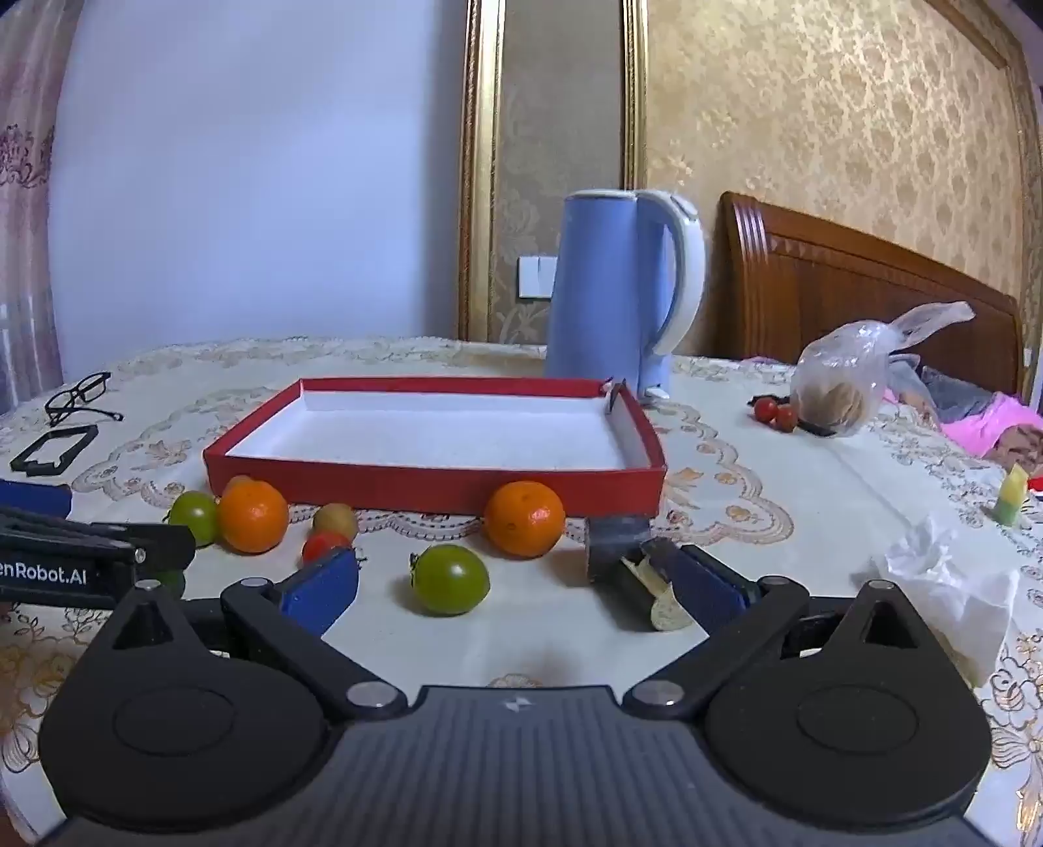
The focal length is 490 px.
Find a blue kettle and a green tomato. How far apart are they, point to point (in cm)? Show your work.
Blue kettle: pixel (620, 316), depth: about 48.5 cm
Green tomato: pixel (447, 574), depth: about 20.9 cm
Gap across the image: about 23.1 cm
Depth gap = 48.5 - 20.9 = 27.6 cm
Distance = sqrt(gap across the image^2 + depth gap^2) = sqrt(23.1^2 + 27.6^2) = 36.0 cm
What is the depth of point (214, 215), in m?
0.932
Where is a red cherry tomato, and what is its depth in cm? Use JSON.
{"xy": [766, 407], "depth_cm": 47.5}
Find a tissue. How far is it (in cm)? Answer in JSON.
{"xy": [925, 551], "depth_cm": 19.9}
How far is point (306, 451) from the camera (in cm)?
37.5
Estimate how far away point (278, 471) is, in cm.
29.0
